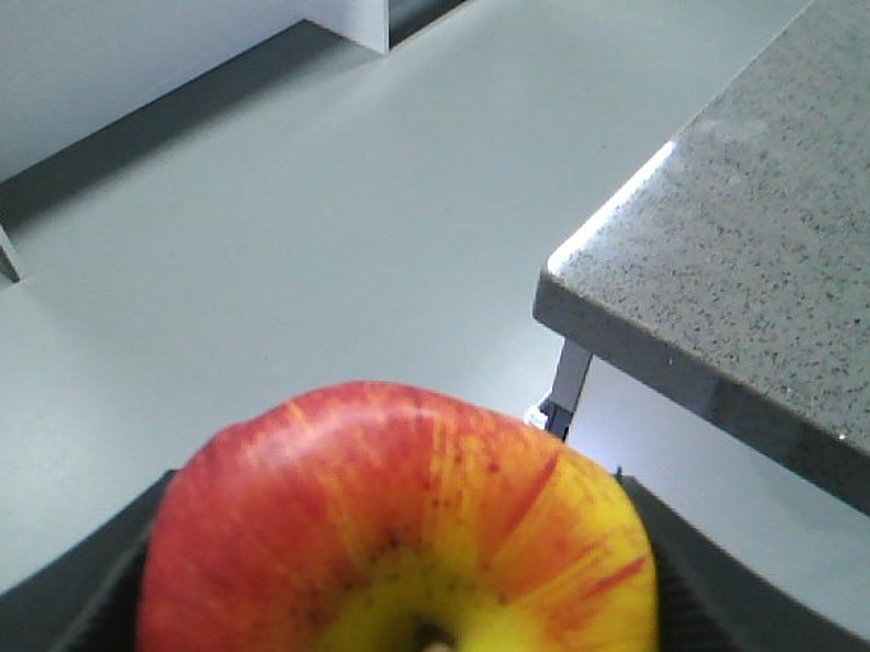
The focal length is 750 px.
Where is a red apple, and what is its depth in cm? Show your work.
Position in the image: (380, 552)
Edges: (149, 554), (651, 554)
Size in pixels = 651 − 149 = 502 px
True size ≈ 5.8 cm
Distance from the camera = focal length × true size ÷ size in pixels = 750 × 5.8 ÷ 502 = 8.7 cm
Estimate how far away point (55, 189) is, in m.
1.74
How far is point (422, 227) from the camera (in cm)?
165.8
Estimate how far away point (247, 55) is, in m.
2.11
